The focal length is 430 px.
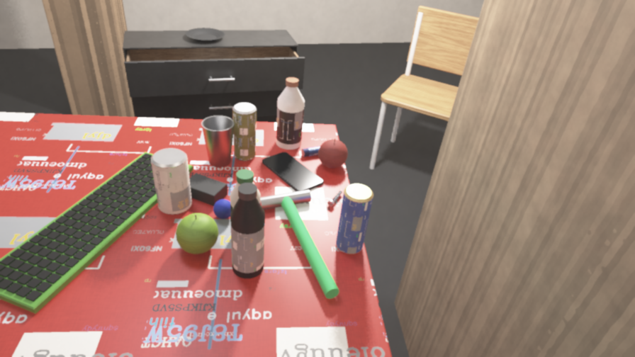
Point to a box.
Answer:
(207, 189)

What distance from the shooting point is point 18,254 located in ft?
2.406

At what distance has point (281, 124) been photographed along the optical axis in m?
1.079

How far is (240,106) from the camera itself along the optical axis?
3.260 feet

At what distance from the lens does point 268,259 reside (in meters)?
0.798

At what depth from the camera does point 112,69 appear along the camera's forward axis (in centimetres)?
257.6

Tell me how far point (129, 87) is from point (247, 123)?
92.3 centimetres

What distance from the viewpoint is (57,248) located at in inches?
29.63

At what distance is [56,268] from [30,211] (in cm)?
19.9

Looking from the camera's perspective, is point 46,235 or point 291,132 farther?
point 291,132

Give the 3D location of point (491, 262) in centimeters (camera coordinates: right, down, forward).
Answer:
(41.1, 19.8, 102.3)

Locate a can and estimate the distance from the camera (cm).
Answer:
(171, 180), 82.2 cm

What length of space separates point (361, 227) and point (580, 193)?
0.379 m

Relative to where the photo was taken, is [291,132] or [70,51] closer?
[291,132]

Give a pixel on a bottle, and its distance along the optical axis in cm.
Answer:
(247, 233), 69.5 cm

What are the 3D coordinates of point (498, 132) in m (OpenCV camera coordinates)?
(0.420, -0.108, 1.005)

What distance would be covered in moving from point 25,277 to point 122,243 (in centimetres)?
15.4

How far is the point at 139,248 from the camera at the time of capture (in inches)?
31.20

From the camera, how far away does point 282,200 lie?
90.9 cm

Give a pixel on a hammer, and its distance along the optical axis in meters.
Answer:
(303,236), 0.821 meters

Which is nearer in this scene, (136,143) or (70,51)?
(136,143)
